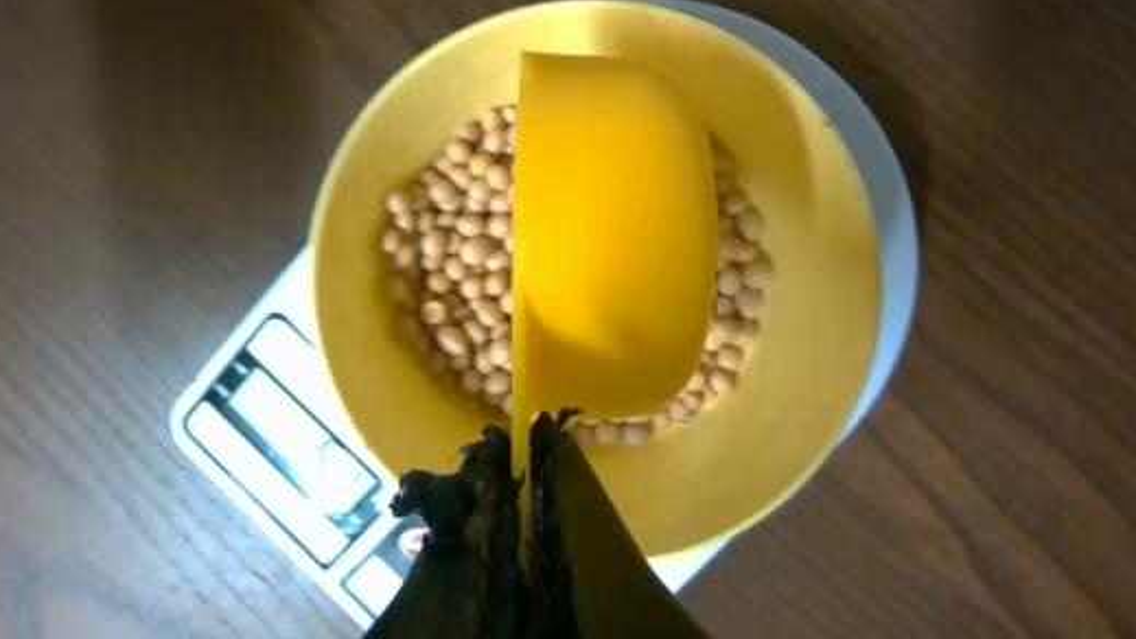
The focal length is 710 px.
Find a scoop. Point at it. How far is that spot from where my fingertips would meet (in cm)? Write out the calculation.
Where the fingertips would meet: pixel (499, 502), depth ~ 9.5 cm
Scoop: pixel (611, 171), depth ~ 10.0 cm
Ahead = object depth - fingertip depth = 10.0 - 9.5 = 0.5 cm
Right of the fingertips ~ 1.6 cm
Down from the fingertips ~ -4.5 cm
Total distance = sqrt(ahead**2 + right**2 + down**2) = sqrt(0.5**2 + 1.6**2 + (-4.5)**2) = 4.8 cm
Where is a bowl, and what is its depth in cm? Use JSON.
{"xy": [694, 484], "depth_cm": 16.3}
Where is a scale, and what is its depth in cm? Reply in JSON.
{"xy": [261, 427], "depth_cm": 22.5}
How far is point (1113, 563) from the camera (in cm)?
21.5
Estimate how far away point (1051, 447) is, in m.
0.22
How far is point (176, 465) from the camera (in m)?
0.25
